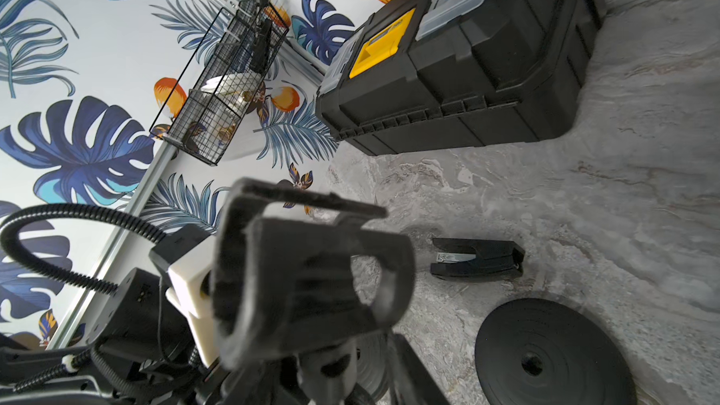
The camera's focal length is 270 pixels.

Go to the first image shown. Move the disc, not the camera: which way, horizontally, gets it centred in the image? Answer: left
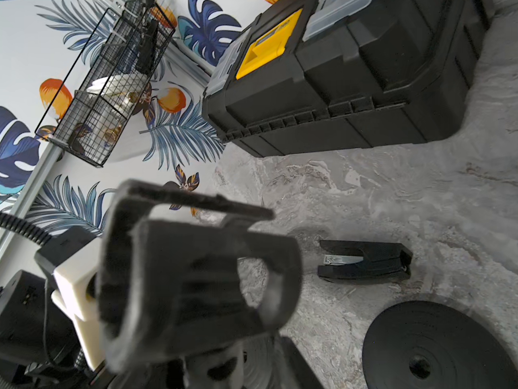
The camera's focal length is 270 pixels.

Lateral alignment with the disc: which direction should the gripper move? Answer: right
